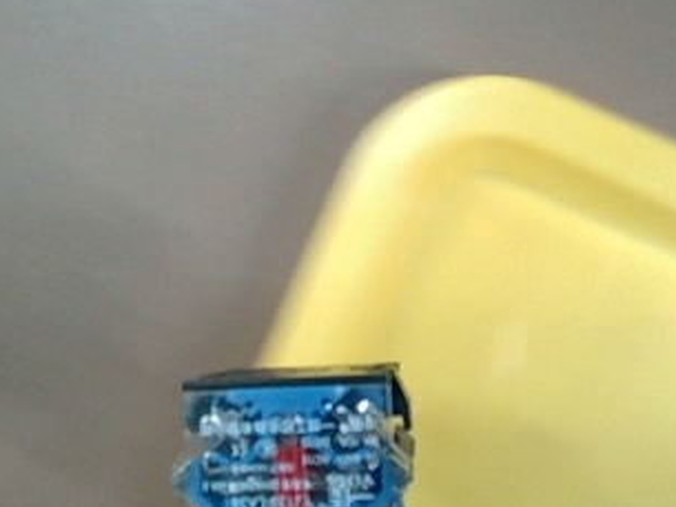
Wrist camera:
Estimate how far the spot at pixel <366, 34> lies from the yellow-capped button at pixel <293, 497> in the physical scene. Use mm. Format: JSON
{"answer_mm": 144}
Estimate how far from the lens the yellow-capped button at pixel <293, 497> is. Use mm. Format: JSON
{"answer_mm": 135}
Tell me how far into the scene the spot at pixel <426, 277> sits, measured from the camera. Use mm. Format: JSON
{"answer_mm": 240}
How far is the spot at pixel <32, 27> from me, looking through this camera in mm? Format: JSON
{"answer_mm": 246}
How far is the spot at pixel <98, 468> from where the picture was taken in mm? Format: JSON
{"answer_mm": 257}
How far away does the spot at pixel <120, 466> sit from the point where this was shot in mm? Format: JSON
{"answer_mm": 256}
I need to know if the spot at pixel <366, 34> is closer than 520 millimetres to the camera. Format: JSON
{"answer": true}
